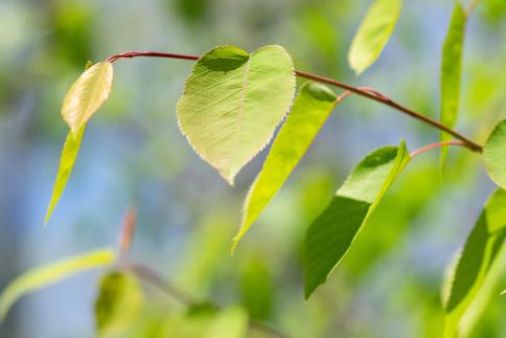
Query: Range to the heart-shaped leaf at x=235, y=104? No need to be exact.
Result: 365 mm
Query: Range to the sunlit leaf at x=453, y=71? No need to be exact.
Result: 462 mm
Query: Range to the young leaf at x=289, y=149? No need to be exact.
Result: 397 mm
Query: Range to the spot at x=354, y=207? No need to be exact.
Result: 407 mm
